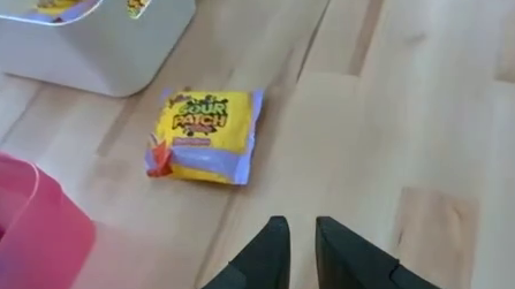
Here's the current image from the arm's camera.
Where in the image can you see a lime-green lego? no lime-green lego visible
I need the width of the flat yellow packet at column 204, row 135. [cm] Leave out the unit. 7.1
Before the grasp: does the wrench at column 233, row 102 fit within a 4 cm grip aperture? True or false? no wrench visible
